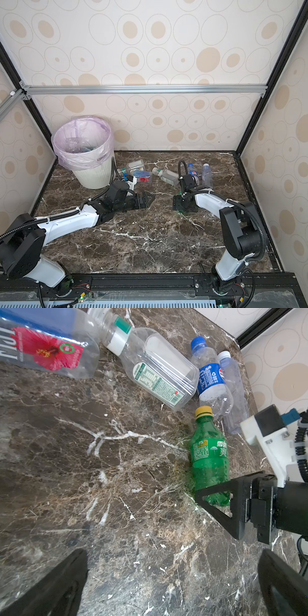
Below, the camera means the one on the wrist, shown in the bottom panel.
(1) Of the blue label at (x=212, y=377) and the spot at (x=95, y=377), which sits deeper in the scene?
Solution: blue label at (x=212, y=377)
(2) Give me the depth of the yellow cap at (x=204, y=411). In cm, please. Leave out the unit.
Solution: 28.5
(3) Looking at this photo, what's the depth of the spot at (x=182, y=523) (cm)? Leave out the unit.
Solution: 26.1
